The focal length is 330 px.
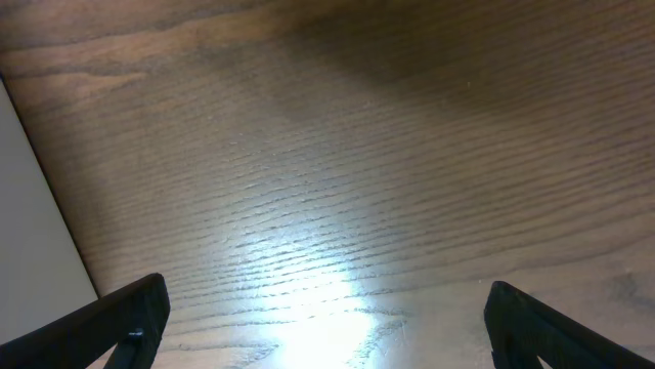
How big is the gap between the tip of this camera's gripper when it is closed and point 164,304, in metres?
0.05

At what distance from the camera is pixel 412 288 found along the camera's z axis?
0.20m

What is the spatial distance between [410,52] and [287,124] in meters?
0.08

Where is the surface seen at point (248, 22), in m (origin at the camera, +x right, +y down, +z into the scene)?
(-0.041, -0.086, 0.177)

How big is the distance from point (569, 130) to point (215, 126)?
196 mm

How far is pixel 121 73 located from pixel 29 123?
2.61 inches

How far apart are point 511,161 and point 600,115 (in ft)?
0.17

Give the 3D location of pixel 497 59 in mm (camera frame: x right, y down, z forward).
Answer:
(92, -65, 174)

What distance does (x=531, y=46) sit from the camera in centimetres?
17.2

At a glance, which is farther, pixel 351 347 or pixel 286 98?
pixel 351 347

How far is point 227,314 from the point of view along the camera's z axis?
213mm

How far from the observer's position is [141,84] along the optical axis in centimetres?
18.6

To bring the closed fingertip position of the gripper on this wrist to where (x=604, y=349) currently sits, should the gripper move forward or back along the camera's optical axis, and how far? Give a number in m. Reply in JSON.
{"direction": "back", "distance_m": 0.035}

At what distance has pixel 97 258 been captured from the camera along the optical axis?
0.688ft

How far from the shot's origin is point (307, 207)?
0.643 feet

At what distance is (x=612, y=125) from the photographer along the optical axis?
0.584 feet

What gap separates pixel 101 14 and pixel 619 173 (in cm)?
29.8

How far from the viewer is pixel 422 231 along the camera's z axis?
19.5 cm

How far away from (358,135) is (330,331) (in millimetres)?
125

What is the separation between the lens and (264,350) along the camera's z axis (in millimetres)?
217

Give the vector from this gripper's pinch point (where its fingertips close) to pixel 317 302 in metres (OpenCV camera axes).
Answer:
(-0.004, 0.040, 0.113)

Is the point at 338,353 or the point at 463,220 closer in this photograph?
the point at 463,220

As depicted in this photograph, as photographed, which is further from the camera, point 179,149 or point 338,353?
point 338,353

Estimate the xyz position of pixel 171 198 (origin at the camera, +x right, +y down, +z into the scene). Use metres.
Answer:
(-0.092, 0.009, 0.199)

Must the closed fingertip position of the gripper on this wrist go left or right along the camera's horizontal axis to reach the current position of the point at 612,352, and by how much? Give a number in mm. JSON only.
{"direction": "right", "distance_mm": 52}
